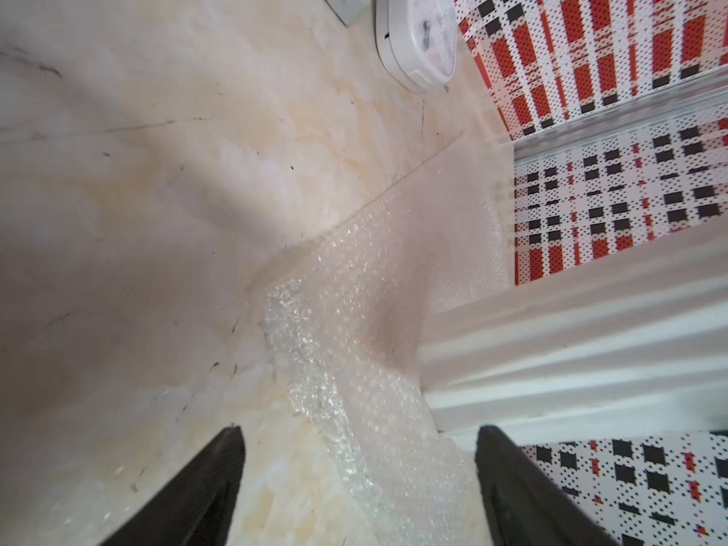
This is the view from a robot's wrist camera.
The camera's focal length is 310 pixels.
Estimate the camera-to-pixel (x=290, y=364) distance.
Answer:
18.2 centimetres
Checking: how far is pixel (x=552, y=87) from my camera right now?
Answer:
57.8 centimetres
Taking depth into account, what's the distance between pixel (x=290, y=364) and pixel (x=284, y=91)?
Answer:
16.3 centimetres
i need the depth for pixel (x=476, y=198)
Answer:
45.9 centimetres
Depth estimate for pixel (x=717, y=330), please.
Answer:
13.6 centimetres
